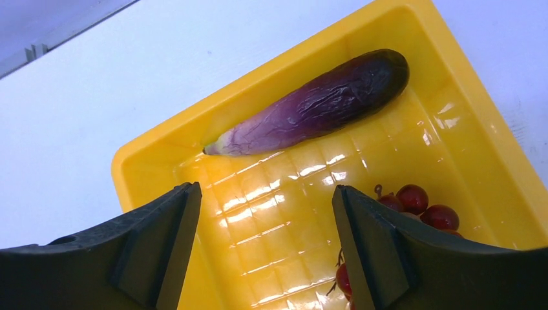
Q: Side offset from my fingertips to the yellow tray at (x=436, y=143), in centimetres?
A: Right: 12.5cm.
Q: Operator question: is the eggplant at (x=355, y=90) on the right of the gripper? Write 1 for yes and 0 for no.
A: 1
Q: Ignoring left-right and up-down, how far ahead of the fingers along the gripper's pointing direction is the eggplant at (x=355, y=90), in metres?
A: ~0.070m.
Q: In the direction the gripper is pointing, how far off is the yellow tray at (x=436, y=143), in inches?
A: ~2.2in.
